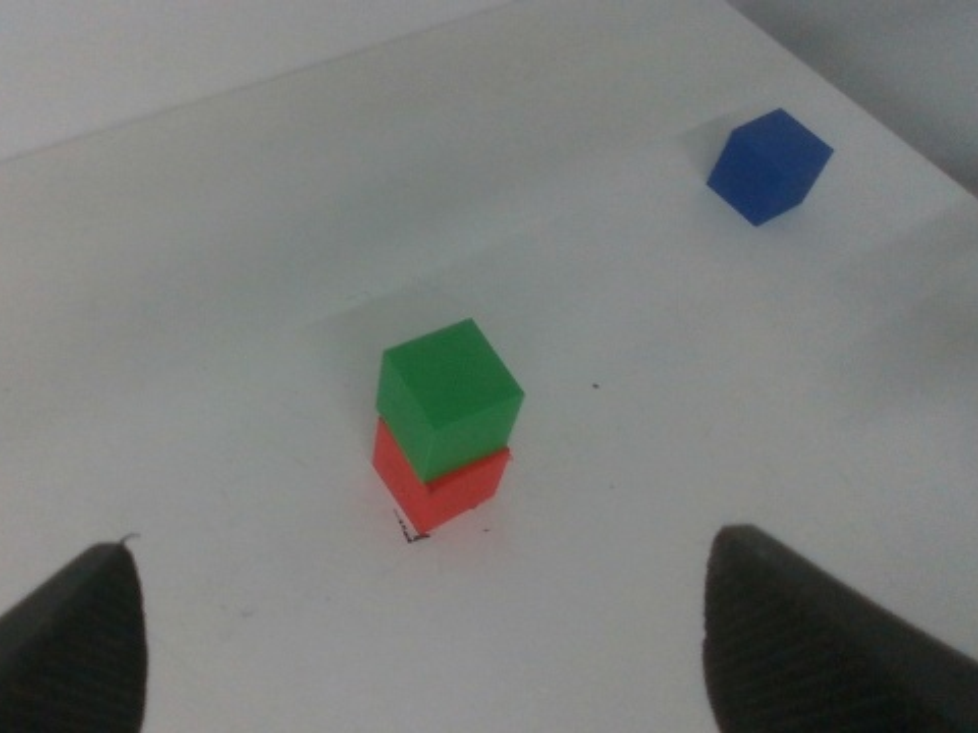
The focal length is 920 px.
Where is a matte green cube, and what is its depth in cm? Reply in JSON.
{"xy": [449, 398], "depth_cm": 42.1}
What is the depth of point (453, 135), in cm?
67.4
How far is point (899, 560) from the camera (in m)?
0.500
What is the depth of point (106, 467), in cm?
50.4
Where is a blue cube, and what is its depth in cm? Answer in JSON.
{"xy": [771, 163], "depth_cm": 61.3}
